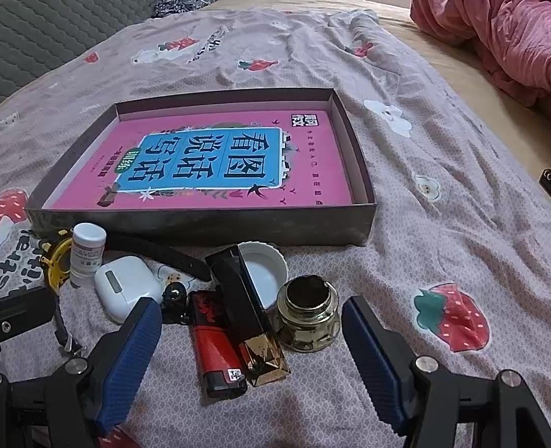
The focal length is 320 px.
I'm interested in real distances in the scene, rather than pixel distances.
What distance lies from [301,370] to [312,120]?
0.287 meters

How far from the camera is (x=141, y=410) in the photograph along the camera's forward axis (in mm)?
148

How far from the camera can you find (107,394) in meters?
0.063

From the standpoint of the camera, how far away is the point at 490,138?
1.230 ft

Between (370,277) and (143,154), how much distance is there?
10.68 inches

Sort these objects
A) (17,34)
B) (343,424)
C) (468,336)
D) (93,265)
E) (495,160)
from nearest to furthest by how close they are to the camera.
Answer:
1. (343,424)
2. (468,336)
3. (93,265)
4. (495,160)
5. (17,34)

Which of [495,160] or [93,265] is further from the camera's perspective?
[495,160]

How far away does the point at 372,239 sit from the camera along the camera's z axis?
0.772 feet

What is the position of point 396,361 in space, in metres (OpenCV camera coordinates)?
(0.035, 0.039, 0.079)

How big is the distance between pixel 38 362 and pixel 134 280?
0.334 ft

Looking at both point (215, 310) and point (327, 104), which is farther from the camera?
point (327, 104)

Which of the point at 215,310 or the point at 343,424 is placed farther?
the point at 215,310

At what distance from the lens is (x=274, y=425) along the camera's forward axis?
0.144 metres

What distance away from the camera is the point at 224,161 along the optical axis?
305 mm

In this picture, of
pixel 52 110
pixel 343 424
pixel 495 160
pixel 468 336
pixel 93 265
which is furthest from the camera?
pixel 52 110

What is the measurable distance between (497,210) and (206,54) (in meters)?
0.585

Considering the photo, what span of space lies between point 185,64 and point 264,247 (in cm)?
49.6

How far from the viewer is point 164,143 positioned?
34.0 centimetres

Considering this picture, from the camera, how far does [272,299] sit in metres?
0.205

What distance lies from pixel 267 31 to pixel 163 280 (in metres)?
0.684

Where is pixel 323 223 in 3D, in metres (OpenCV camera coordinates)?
(0.033, 0.000, 0.219)

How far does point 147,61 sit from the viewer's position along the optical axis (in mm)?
574

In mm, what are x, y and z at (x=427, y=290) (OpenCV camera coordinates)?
(104, 45, 193)
